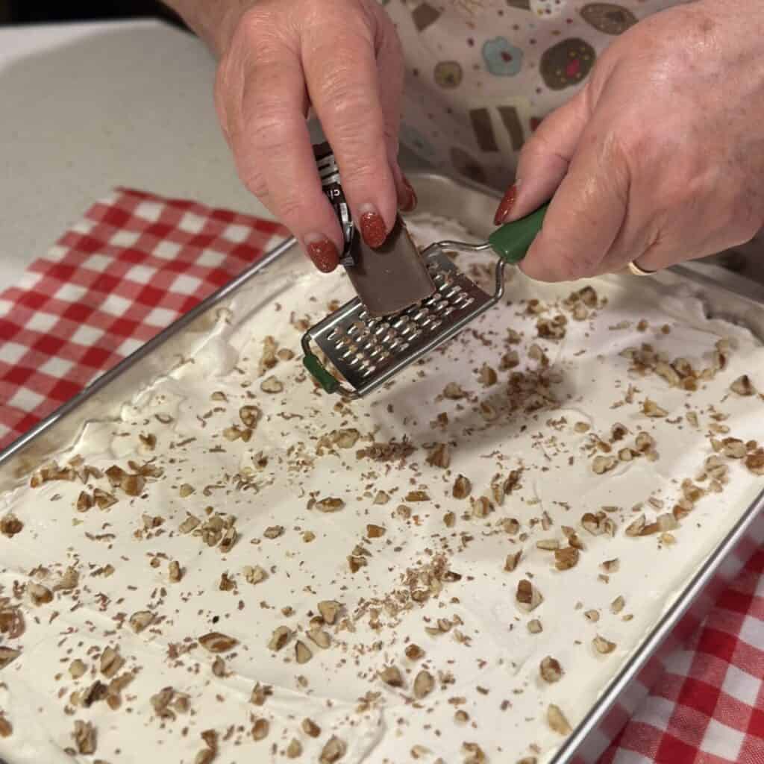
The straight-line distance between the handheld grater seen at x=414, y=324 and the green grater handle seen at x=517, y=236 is 0.057 meters.
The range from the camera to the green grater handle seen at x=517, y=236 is 0.591 meters.
